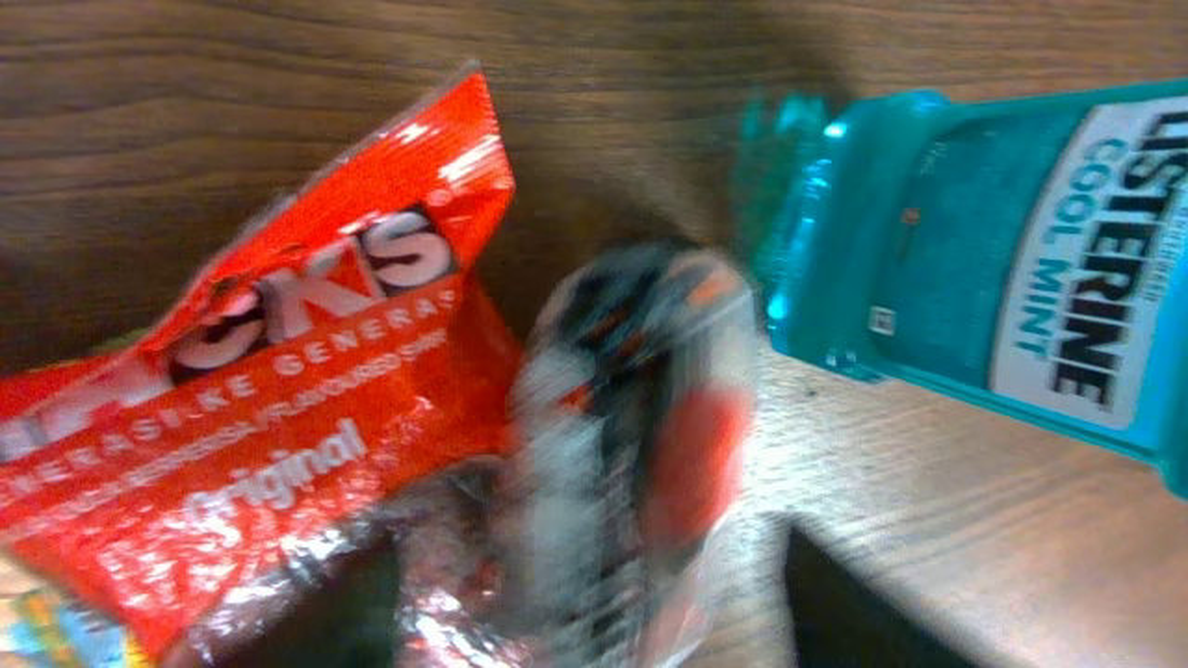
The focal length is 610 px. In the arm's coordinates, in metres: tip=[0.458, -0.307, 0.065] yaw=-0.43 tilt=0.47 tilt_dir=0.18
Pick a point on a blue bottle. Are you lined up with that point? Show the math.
Blue bottle: pixel (968, 229)
Where the gripper would land: (542, 486)
Error right in the picture ~ 0.090 m
Error up in the picture ~ 0.051 m
Picture right, in the arm's axes = (cos(yaw), sin(yaw)) = (cos(-0.43), sin(-0.43)) = (0.909, -0.417)
Picture up, in the arm's axes = (-sin(yaw), cos(yaw)) = (0.417, 0.909)
Move = error right * picture right + error up * picture up = 0.090 * (0.909, -0.417) + 0.051 * (0.417, 0.909) = (0.103, 0.009) m
Target = tip + move = (0.458, -0.307) + (0.103, 0.009) = (0.561, -0.298) m
Length of the move = sqrt(0.103**2 + 0.009**2) = 0.103 m
Lined up (within 0.02 m)? 0.103 >= 0.02, so no
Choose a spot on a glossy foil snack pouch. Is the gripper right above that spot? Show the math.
Glossy foil snack pouch: pixel (212, 448)
Where the gripper would land: (542, 486)
Error right in the picture ~ -0.056 m
Error up in the picture ~ 0.012 m
Picture right, in the arm's axes = (cos(yaw), sin(yaw)) = (cos(-0.43), sin(-0.43)) = (0.909, -0.417)
Picture up, in the arm's axes = (-sin(yaw), cos(yaw)) = (0.417, 0.909)
Move = error right * picture right + error up * picture up = -0.056 * (0.909, -0.417) + 0.012 * (0.417, 0.909) = (-0.046, 0.034) m
Target = tip + move = (0.458, -0.307) + (-0.046, 0.034) = (0.412, -0.273) m
Length of the move = sqrt((-0.046)**2 + 0.034**2) = 0.057 m
Lined up (within 0.02 m)? 0.057 >= 0.02, so no
